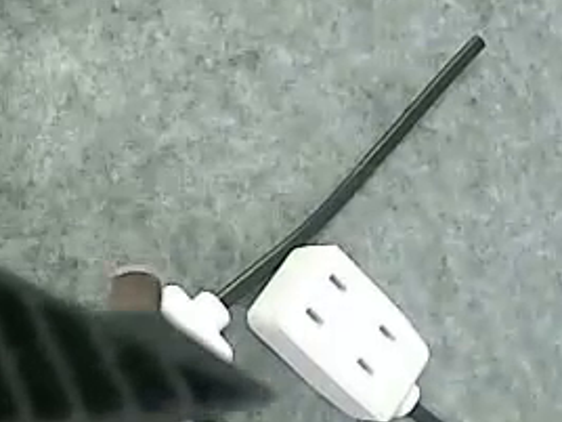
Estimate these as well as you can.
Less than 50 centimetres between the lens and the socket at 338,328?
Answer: yes
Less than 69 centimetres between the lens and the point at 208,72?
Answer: yes
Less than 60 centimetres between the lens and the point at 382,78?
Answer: yes
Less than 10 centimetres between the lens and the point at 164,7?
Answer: no
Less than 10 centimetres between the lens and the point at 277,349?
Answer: no
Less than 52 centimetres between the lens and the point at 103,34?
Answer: yes
